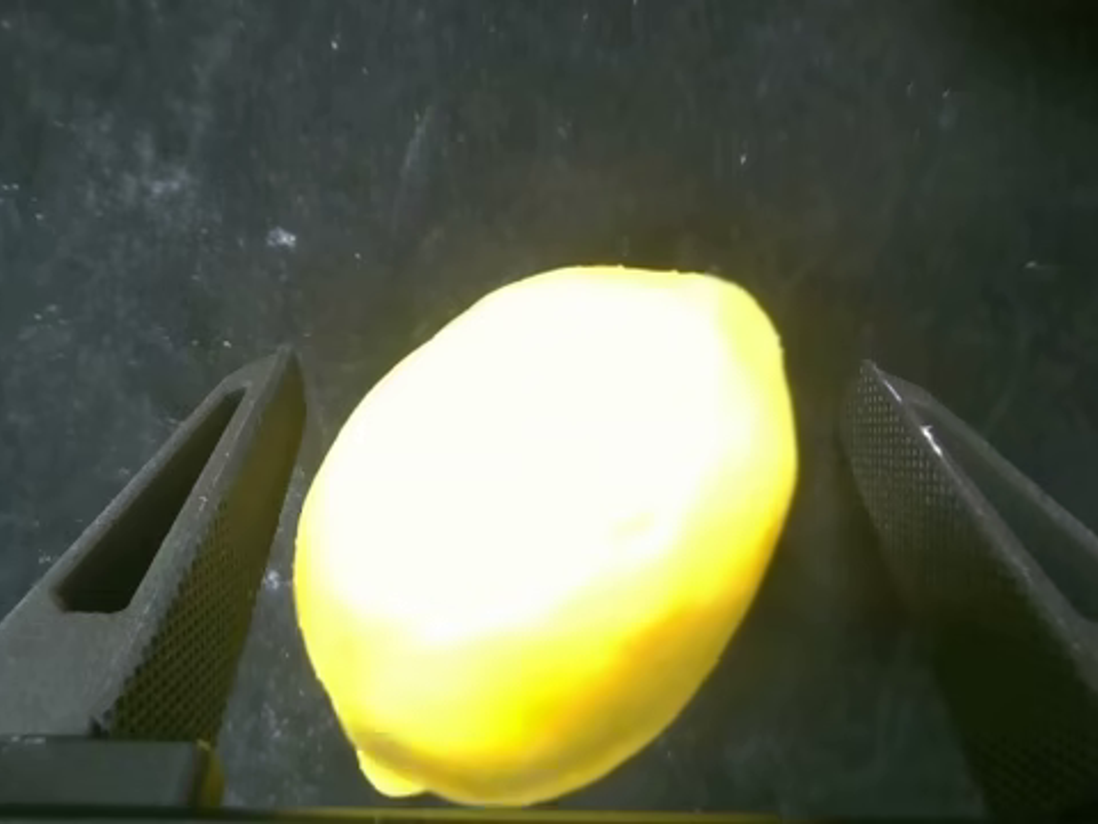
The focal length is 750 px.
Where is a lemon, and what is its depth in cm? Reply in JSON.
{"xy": [550, 495], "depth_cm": 8.5}
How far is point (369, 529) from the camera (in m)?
0.09
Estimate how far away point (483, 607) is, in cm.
8.2
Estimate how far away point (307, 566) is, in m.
0.10
